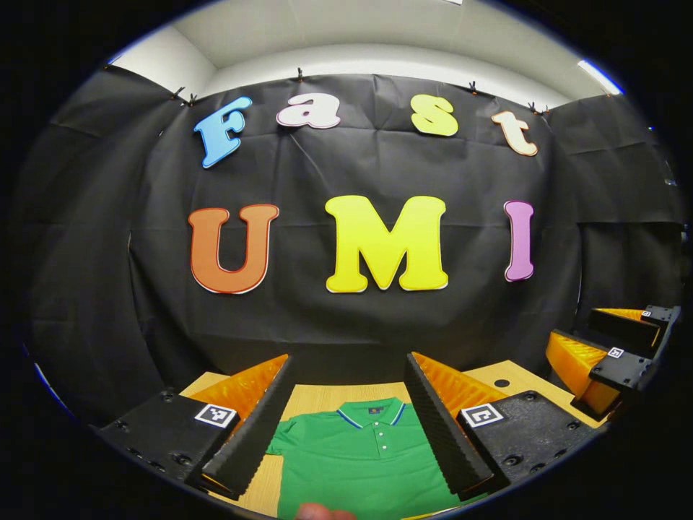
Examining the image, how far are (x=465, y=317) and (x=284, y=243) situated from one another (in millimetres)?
577

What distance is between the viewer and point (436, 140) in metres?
0.660

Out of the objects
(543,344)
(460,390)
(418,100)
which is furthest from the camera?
(418,100)

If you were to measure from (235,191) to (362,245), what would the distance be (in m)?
0.457

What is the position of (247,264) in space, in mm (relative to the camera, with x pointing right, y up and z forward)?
(-289, -14, 630)

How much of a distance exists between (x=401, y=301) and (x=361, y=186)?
388 mm

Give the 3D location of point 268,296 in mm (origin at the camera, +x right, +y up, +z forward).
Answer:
(-220, -116, 619)

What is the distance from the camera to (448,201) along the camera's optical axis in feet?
2.077

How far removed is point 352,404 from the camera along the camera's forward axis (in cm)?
48.5

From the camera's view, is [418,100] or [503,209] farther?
[418,100]

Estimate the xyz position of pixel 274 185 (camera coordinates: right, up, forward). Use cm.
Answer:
(-22.4, 26.1, 66.2)

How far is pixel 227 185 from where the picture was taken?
0.663 metres

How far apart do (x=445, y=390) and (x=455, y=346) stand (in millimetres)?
609

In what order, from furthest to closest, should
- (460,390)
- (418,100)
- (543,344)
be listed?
(418,100) → (543,344) → (460,390)

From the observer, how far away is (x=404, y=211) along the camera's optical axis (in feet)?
2.051

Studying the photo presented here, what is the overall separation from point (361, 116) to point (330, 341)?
83.9cm

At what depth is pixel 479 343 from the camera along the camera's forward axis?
1.934ft

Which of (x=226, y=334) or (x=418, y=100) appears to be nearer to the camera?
(x=226, y=334)

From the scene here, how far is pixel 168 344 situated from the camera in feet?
1.890

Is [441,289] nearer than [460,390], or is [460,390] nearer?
[460,390]

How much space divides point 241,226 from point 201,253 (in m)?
0.165

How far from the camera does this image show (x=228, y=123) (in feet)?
2.226

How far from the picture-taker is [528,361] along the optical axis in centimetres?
57.8
